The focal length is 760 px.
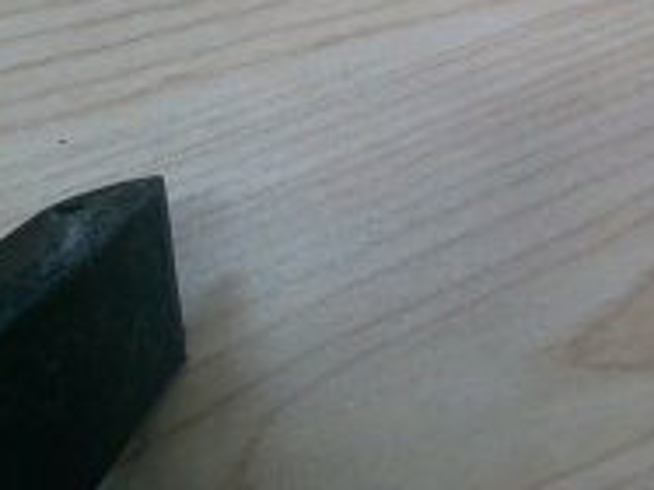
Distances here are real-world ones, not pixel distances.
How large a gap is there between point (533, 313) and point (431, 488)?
0.025 metres

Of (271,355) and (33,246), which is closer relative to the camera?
(33,246)

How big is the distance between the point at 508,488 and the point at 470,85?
56 millimetres

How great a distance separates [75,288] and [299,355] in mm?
34

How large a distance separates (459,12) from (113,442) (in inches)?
3.02

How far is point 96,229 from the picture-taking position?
8.0 centimetres

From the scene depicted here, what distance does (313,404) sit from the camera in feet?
0.324

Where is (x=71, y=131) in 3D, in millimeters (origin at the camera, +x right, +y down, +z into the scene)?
(-37, -17, 120)

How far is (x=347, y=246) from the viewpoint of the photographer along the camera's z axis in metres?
0.105

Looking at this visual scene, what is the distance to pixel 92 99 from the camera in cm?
12.1

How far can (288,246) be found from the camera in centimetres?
10.7

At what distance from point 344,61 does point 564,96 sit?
0.111 feet

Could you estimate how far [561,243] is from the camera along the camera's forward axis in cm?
10.0

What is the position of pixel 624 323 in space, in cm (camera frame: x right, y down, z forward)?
(3.8, 1.0, 9.4)

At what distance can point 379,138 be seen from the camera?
0.110 m

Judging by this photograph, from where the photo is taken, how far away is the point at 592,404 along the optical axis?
0.301 ft

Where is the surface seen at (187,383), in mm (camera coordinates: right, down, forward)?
(-17, 17, 103)

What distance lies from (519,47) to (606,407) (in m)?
0.055

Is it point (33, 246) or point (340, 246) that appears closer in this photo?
point (33, 246)

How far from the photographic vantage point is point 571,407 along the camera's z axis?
92 millimetres

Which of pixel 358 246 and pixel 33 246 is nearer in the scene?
pixel 33 246
